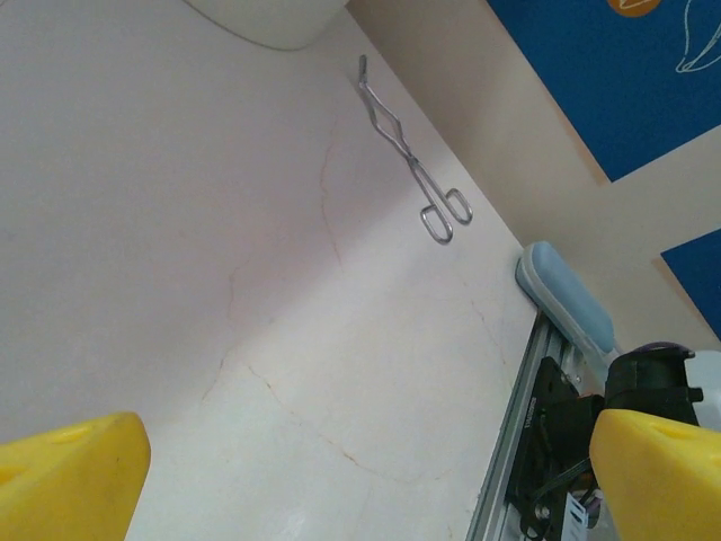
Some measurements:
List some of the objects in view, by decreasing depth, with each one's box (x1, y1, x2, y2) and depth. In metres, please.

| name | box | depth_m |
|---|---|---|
| light blue eraser | [516, 241, 615, 356] | 0.545 |
| blue poster | [488, 0, 721, 181] | 0.533 |

